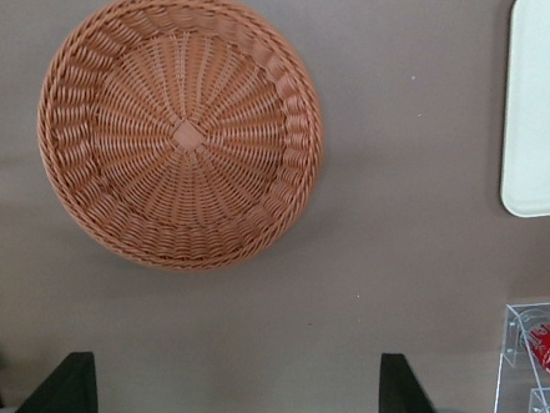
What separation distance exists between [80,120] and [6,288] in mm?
247

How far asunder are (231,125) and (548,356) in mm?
451

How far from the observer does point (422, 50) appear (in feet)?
1.741

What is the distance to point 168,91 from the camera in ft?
1.727

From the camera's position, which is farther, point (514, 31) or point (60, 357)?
point (60, 357)

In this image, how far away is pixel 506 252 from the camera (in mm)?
606

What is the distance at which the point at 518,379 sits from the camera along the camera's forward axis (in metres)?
0.659

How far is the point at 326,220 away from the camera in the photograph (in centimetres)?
58.7

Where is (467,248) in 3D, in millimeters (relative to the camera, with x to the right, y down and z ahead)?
(241, 53, 603)

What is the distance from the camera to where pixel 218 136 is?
54.1 centimetres

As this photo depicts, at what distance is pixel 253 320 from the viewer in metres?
0.626

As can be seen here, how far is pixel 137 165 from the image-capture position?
550mm

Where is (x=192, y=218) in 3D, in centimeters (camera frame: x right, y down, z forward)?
(-9.6, 1.5, 56.8)

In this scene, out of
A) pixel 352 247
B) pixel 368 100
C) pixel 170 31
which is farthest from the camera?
pixel 352 247

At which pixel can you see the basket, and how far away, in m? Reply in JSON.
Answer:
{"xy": [181, 126], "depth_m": 0.537}

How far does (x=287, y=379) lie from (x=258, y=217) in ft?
0.812

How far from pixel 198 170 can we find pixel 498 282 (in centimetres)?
40.4

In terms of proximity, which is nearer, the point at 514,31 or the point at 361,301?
the point at 514,31
